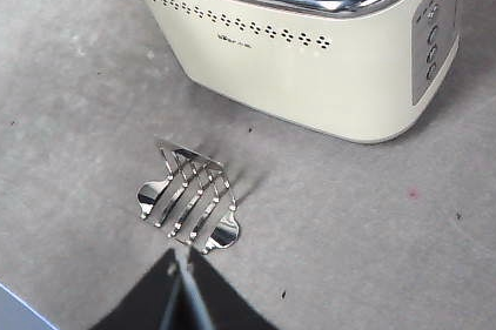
How far are the gripper fingertips from the toaster near x=339, y=44? (Unit: mm) Format: JSON
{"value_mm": 268}
